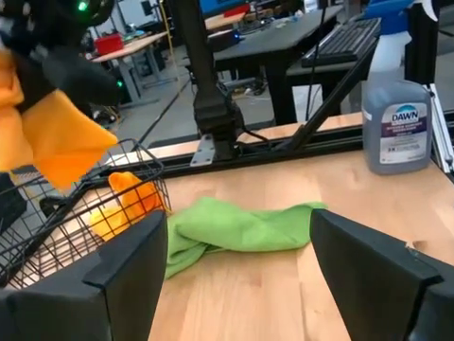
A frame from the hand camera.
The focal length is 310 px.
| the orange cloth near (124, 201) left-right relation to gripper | left |
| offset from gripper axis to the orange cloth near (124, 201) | left 142 mm; down 145 mm |
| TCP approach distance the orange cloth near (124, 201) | 332 mm |
